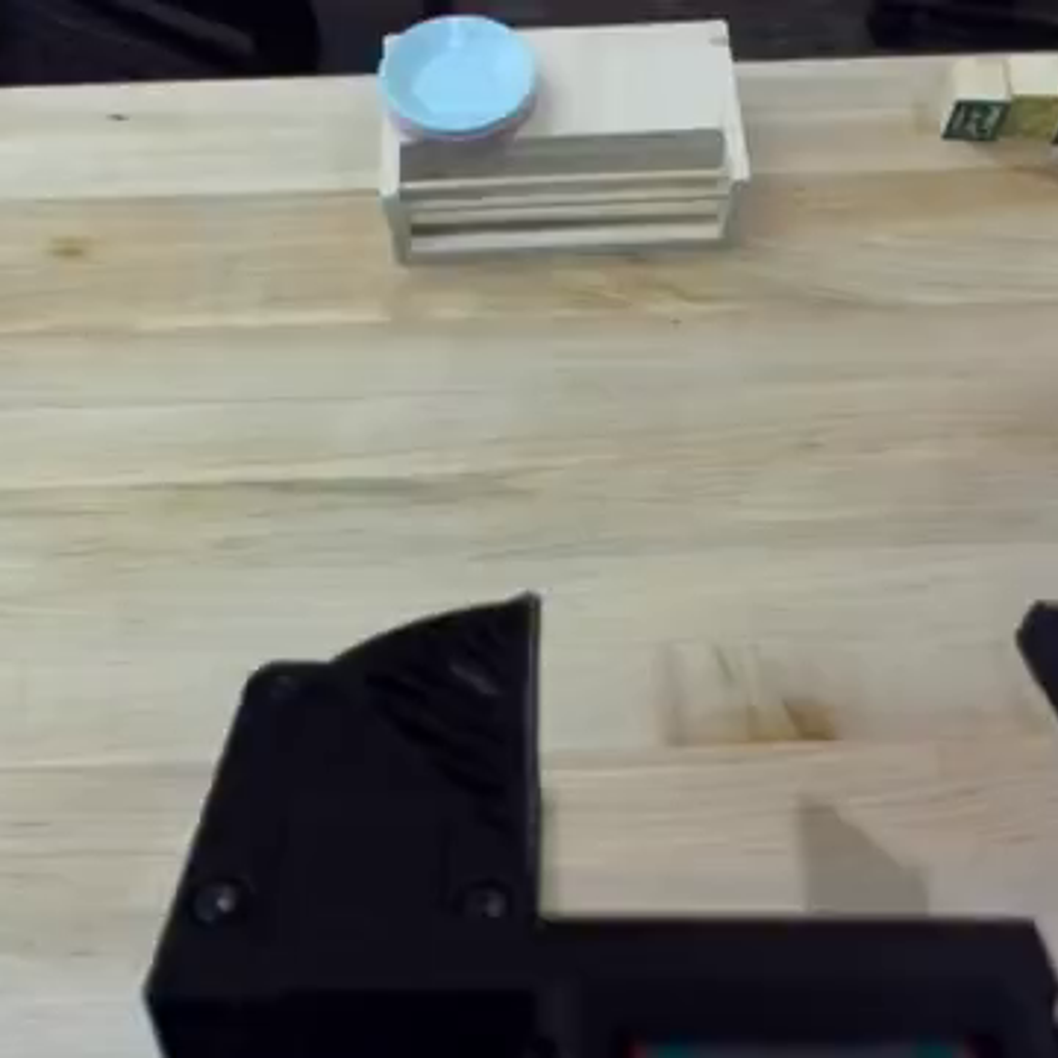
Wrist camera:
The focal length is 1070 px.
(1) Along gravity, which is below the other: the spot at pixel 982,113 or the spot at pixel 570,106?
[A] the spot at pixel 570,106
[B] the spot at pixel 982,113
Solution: B
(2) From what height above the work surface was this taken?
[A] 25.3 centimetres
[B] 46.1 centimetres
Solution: B
